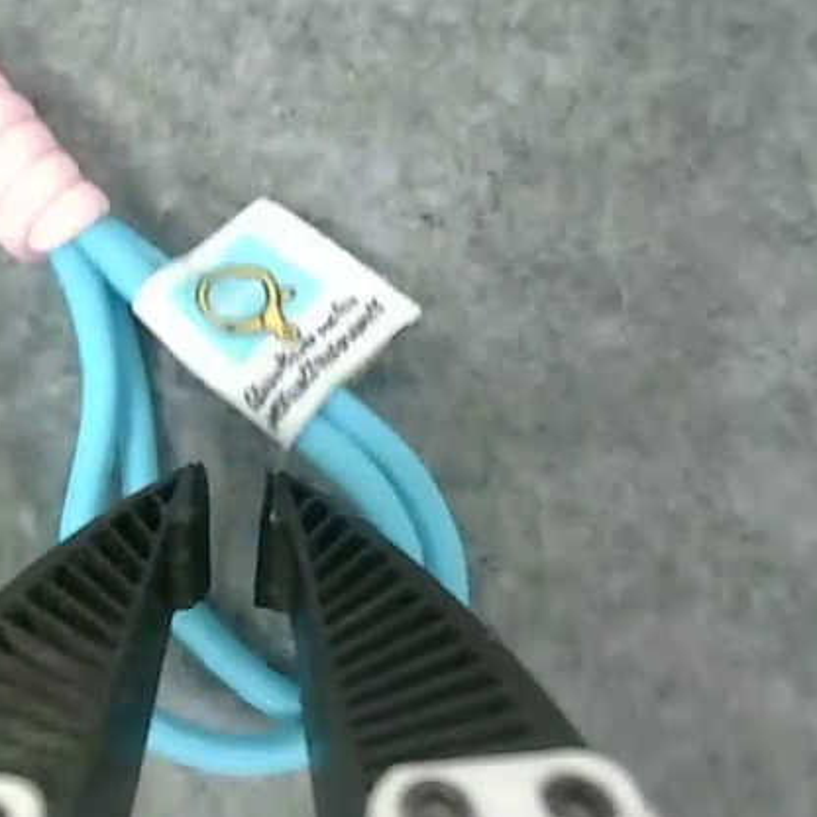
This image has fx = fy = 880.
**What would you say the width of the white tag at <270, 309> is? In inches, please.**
1.1

